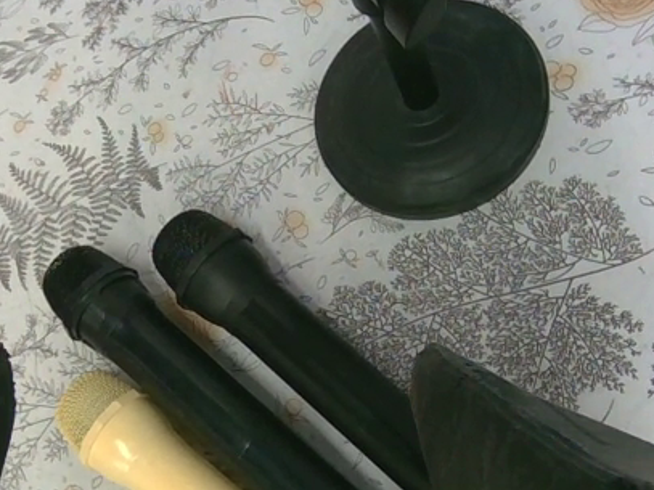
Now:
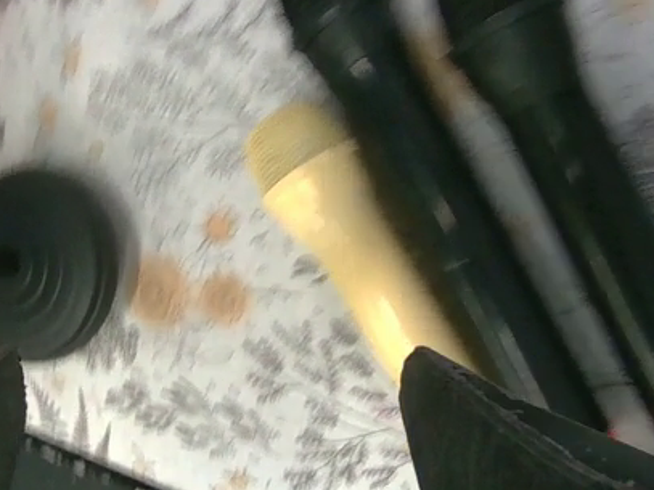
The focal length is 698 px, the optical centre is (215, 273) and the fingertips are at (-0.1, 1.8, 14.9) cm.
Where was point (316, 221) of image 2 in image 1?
[127, 463]
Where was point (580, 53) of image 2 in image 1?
[276, 269]
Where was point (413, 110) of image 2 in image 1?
[172, 348]
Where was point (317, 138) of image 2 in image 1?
[105, 395]
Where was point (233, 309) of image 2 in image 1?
out of view
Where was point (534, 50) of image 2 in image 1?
[231, 273]
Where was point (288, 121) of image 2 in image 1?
[79, 390]
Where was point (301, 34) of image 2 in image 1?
[69, 320]
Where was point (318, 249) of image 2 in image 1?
out of view
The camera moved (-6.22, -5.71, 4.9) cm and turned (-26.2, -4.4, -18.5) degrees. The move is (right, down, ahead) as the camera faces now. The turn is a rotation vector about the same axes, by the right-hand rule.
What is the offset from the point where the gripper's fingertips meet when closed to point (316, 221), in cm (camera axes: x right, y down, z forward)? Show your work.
Match in image 1: (127, 463)
Lens distortion: small
With the camera's turn undone = (127, 463) rotated by (26.2, 4.4, 18.5) degrees = (178, 114)
Parallax in x = 178 − 316 = -138 px
Pixels from centre = 178 − 215 = -37 px
Depth = (focal length × move right − pixels from centre × move ahead) ÷ parallax = (698 × (-6.22) − (-37) × 4.9) ÷ (-138) = (-4341.56 − (-181.3)) ÷ (-138) = -4160.26 ÷ (-138) = 30.1 cm
Right of the camera = (x − centre x) × depth ÷ focal length = (316 − 215) × 30.1 ÷ 698 = 4.4 cm
Down from the camera = (y − centre y) × depth ÷ focal length = (221 − 273) × 30.1 ÷ 698 = -2.2 cm
Offset = (right, down, depth) − fingertips = (4.4, -2.2, 30.1) − (-0.1, 1.8, 14.9) = (4.5, -4.0, 15.2) cm
Between the fingers? no
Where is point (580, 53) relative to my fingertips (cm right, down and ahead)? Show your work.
Match in image 1: (276, 269)
Lens distortion: small
With the camera's turn undone = (276, 269) rotated by (26.2, 4.4, 18.5) degrees = (394, -38)
Parallax in x = 394 − 580 = -186 px
Pixels from centre = 394 − 215 = 179 px
Depth = (focal length × move right − pixels from centre × move ahead) ÷ parallax = (698 × (-6.22) − 179 × 4.9) ÷ (-186) = (-4341.56 − 877.1) ÷ (-186) = -5218.66 ÷ (-186) = 28.1 cm
Right of the camera ≈ 14.9 cm
Down from the camera ≈ -8.9 cm
Offset = (right, down, depth) − fingertips = (14.9, -8.9, 28.1) − (-0.1, 1.8, 14.9) = (15.0, -10.7, 13.2) cm
Between the fingers? no
